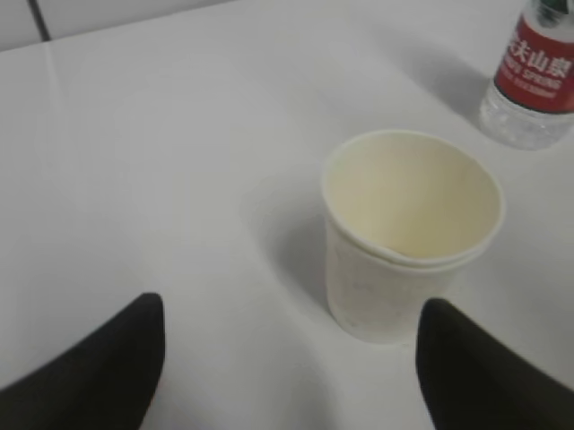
- If the bottle at pixel <526, 109> slid straight toward the gripper, which way would it move across this image, right or left?
- left
- In a horizontally flipped copy of this photo, is the cup at pixel <389, 174> to the right or left of the bottle at pixel <526, 109>?
- right
- If the wrist turned the camera toward the cup at pixel <389, 174>, would it be turning right or left?
- right
- If you index the photo as a matrix with rows counted from the top, does the bottle at pixel <526, 109> sit in an earlier row than the cup at pixel <389, 174>?
- yes
